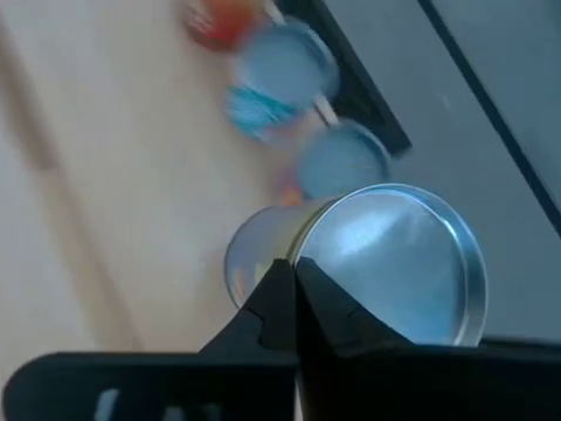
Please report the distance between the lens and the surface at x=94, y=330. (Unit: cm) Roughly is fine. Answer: 26 cm
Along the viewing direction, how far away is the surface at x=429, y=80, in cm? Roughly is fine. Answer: 142 cm
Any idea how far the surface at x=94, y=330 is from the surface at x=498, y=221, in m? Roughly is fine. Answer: 1.38 m
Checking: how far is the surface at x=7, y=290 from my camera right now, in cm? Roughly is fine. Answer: 25 cm
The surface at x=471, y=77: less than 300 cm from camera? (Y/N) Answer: Y
